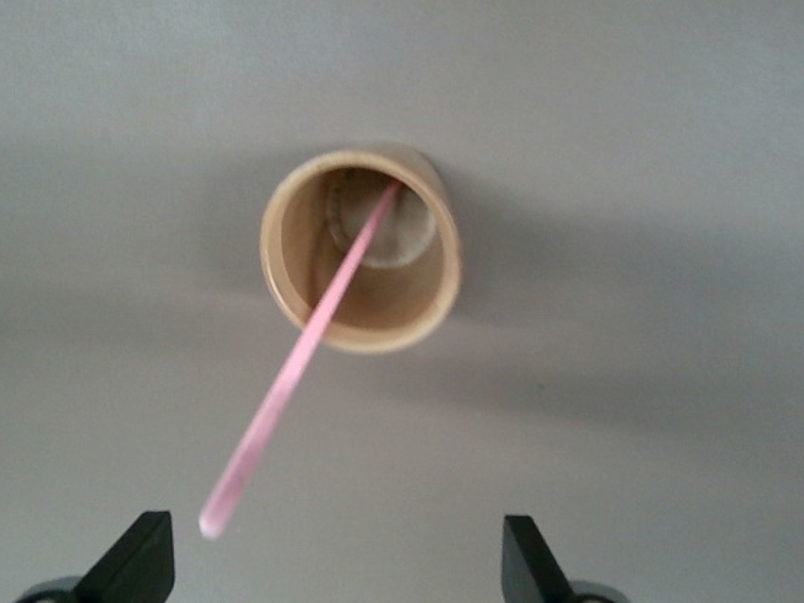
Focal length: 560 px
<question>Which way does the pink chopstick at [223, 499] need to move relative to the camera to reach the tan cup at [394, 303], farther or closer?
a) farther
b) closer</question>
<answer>a</answer>
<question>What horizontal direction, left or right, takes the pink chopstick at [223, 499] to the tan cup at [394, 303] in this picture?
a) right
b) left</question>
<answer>a</answer>
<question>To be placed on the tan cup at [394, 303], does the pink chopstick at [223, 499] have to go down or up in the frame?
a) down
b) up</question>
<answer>b</answer>
